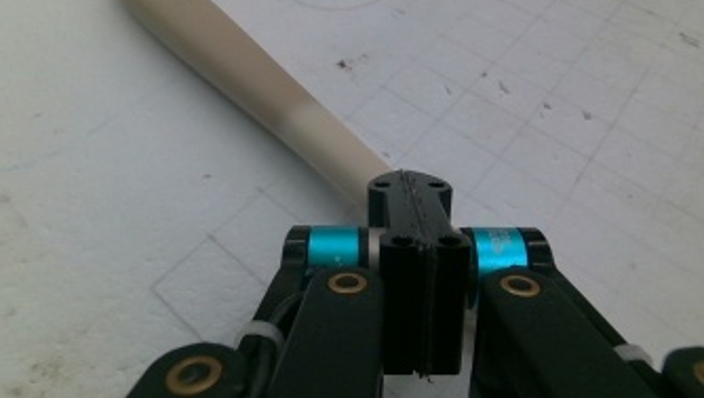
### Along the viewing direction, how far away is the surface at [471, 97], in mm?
162 millimeters.

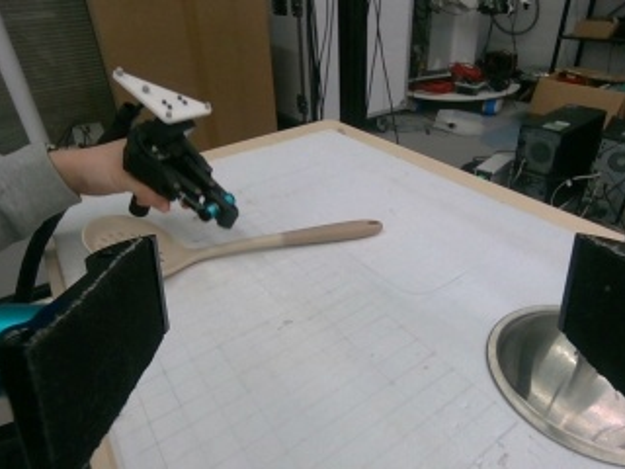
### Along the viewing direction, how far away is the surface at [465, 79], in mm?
3066 millimeters.

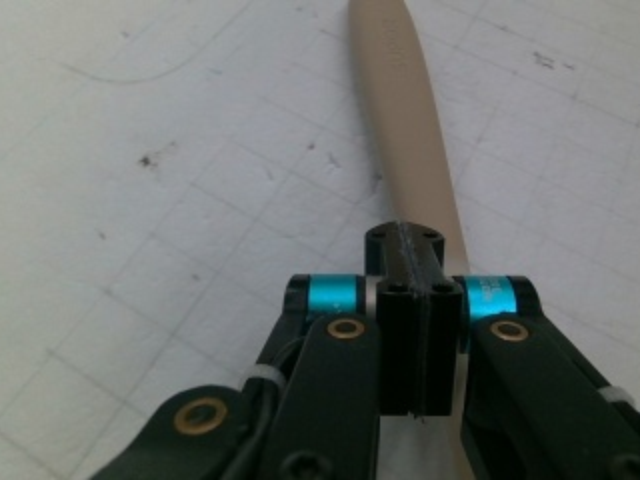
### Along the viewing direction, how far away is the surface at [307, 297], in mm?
79 millimeters.

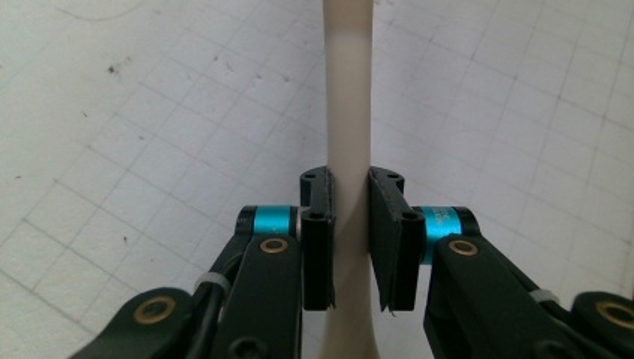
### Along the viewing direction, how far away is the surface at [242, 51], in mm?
171 millimeters.

